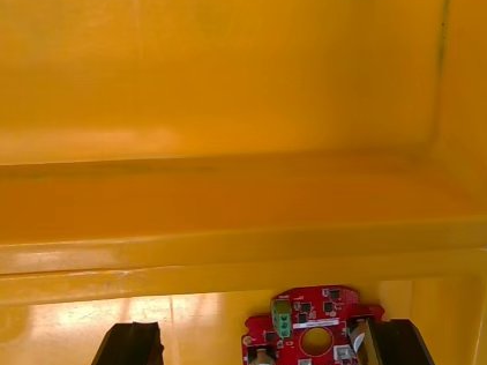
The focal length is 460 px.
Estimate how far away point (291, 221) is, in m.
0.190
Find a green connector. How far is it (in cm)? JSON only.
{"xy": [282, 313], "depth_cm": 26.8}
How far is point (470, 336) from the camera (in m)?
0.218
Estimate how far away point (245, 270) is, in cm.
19.1
